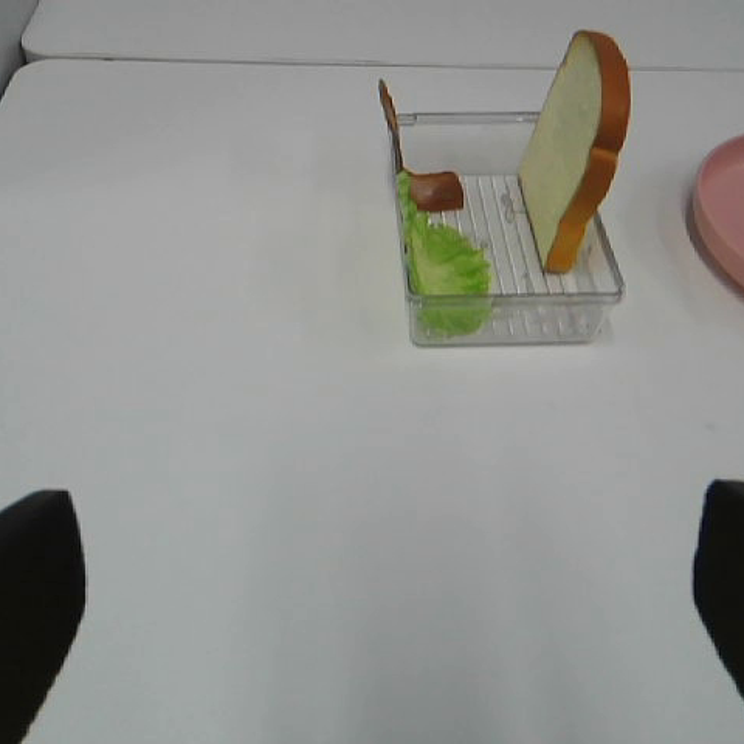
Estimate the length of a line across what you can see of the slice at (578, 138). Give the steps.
Real span ≈ 14.0 cm
Opposite edges: (537, 243), (616, 44)
Apparent span = √((616 − 537)² + (243 − 44)²) = 214 px
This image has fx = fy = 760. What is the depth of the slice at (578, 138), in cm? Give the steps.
Depth = focal length × real span / apparent span = 760 × 14.0 / 214 = 49.7 cm
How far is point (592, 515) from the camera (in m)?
0.419
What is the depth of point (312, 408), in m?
0.455
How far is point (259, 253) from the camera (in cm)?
53.9
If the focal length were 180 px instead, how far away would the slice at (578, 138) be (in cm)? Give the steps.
Depth = focal length × real span / apparent span = 180 × 14.0 / 214 = 11.8 cm
